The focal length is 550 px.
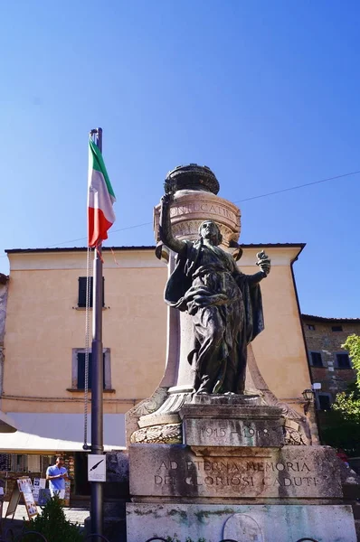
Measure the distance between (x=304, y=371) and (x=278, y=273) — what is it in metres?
4.55

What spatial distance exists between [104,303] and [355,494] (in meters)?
17.9

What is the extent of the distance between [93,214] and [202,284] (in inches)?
73.4

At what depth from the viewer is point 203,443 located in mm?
5195

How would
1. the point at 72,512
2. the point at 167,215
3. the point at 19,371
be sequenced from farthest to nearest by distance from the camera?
the point at 19,371, the point at 72,512, the point at 167,215

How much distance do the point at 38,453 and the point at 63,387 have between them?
2.71m

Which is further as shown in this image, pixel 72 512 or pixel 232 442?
pixel 72 512

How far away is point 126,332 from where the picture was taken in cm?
2247

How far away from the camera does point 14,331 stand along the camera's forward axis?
2216 centimetres

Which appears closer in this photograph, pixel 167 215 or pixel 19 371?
pixel 167 215

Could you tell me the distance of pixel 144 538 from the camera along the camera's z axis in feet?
16.0

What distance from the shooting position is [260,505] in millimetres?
5121

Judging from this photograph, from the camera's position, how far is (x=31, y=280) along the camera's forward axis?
76.4 ft

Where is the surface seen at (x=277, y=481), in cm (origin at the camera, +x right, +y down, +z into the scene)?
(93, 201, 526)

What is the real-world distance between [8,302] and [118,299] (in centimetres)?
448

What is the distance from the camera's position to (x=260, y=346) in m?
22.7

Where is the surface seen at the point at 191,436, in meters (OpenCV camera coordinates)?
(0.11, 1.56, 5.21)

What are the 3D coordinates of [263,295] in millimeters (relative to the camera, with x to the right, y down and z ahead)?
(3605, 1072, 23828)

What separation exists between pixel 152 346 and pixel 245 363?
16.3 m

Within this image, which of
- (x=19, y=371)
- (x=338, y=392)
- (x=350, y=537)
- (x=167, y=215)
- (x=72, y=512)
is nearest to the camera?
(x=350, y=537)

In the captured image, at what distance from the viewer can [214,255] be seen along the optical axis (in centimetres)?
655

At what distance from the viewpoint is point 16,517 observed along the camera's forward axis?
32.5 feet

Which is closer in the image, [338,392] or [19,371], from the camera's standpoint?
[19,371]
